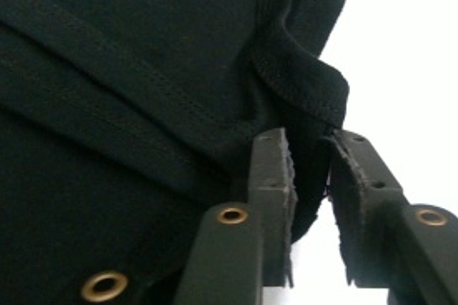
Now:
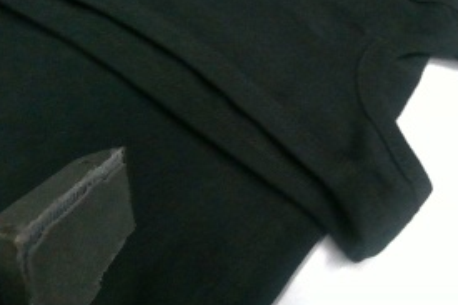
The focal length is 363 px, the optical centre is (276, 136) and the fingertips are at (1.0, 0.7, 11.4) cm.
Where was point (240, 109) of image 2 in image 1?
[98, 82]
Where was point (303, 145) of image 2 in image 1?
[190, 121]
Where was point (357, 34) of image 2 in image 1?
out of view
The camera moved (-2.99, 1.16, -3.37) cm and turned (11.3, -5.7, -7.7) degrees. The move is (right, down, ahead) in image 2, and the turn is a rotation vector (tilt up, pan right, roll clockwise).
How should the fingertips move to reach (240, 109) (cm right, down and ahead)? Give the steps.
Same point in image 1: (98, 82)
Lens distortion: small
Corrected for the turn = (98, 82) rotated by (-11.3, 5.7, 7.7) degrees = (147, 135)
Disparity in x = 147 − 240 = -93 px
Pixels from centre = 147 − 276 = -129 px
Depth = (focal length × move right − pixels from centre × move ahead) ÷ disparity = (363 × (-2.99) − (-129) × (-3.37)) ÷ (-93) = (-1085.37 − 434.73) ÷ (-93) = -1520.1 ÷ (-93) = 16.3 cm
Right of the camera = (x − centre x) × depth ÷ focal length = (240 − 276) × 16.3 ÷ 363 = -1.6 cm
Down from the camera = (y − centre y) × depth ÷ focal length = (109 − 136) × 16.3 ÷ 363 = -1.2 cm
Offset = (right, down, depth) − fingertips = (-1.6, -1.2, 16.3) − (1.0, 0.7, 11.4) = (-2.6, -1.9, 4.9) cm
Is that point where the fingertips would close? no
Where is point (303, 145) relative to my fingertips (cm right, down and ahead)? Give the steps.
Same point in image 1: (190, 121)
Lens distortion: small
Corrected for the turn = (190, 121) rotated by (-11.3, 5.7, 7.7) degrees = (225, 184)
Disparity in x = 225 − 303 = -78 px
Pixels from centre = 225 − 276 = -51 px
Depth = (focal length × move right − pixels from centre × move ahead) ÷ disparity = (363 × (-2.99) − (-51) × (-3.37)) ÷ (-78) = (-1085.37 − 171.87) ÷ (-78) = -1257.24 ÷ (-78) = 16.1 cm
Right of the camera = (x − centre x) × depth ÷ focal length = (303 − 276) × 16.1 ÷ 363 = 1.2 cm
Down from the camera = (y − centre y) × depth ÷ focal length = (145 − 136) × 16.1 ÷ 363 = 0.4 cm
Offset = (right, down, depth) − fingertips = (1.2, 0.4, 16.1) − (1.0, 0.7, 11.4) = (0.2, -0.3, 4.7) cm
Is that point where the fingertips would close? no
